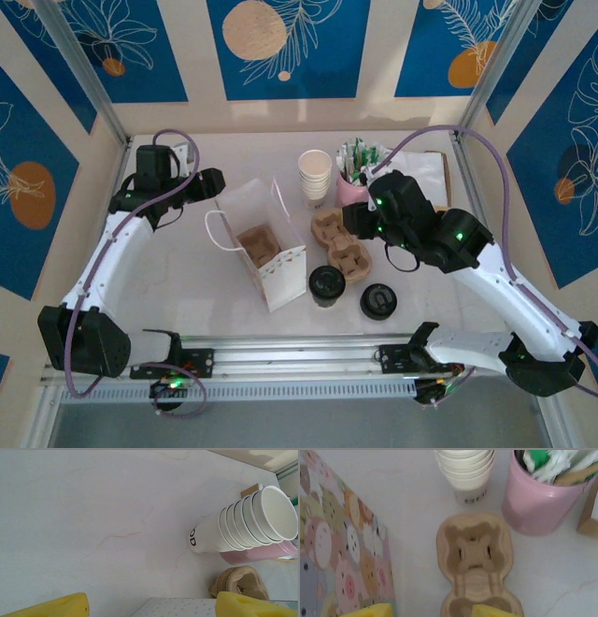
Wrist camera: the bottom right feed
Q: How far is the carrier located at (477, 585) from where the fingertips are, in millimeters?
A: approximately 245 millimeters
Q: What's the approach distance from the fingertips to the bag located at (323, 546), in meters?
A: approximately 0.132 meters
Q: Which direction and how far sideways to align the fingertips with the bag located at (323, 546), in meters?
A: left: 0.103 meters
